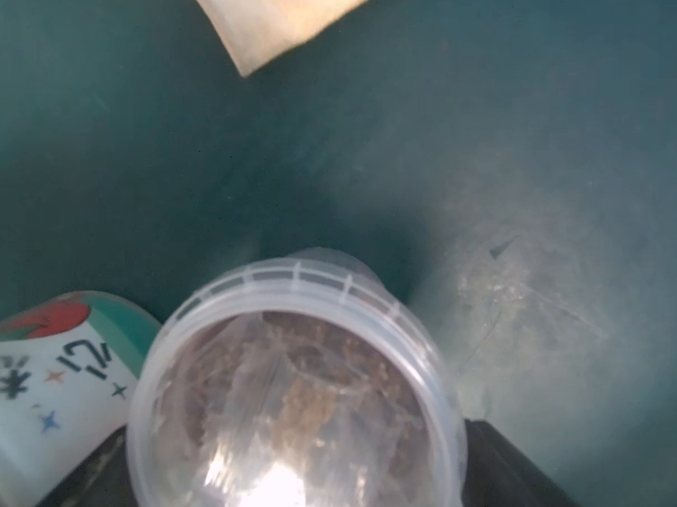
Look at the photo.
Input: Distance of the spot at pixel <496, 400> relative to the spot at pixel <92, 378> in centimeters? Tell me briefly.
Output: Just about 13.5 cm.
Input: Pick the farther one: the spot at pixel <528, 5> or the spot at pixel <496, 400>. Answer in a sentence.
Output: The spot at pixel <496, 400> is further away.
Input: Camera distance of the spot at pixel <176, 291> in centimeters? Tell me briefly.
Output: Looks like 14.5 cm.
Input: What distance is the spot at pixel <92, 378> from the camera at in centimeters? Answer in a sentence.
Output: Its depth is about 9.9 cm.
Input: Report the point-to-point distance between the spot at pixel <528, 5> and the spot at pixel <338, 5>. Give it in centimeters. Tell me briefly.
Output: Estimated: 6.1 cm.
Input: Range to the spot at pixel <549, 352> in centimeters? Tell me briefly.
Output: Close to 14.5 cm.
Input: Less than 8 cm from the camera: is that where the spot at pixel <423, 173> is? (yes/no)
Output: No.
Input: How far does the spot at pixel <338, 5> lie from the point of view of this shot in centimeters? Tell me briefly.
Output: Close to 11.7 cm.
